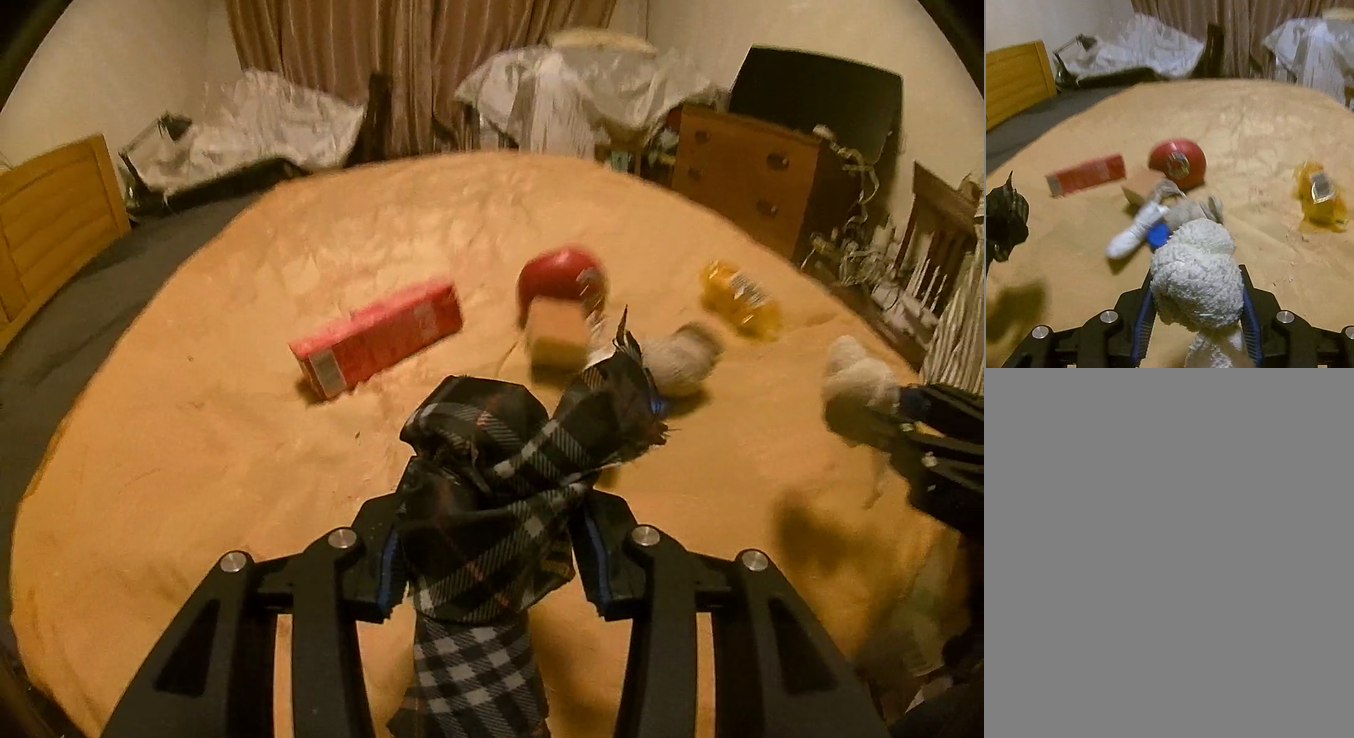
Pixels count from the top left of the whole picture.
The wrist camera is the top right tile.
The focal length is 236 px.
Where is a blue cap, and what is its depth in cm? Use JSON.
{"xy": [1158, 236], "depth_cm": 23.0}
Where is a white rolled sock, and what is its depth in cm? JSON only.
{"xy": [1198, 277], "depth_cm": 8.6}
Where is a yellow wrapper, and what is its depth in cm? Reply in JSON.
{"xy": [1321, 196], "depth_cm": 24.0}
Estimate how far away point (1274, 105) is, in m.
0.69
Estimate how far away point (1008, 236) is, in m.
0.13
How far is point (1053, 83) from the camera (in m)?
1.45
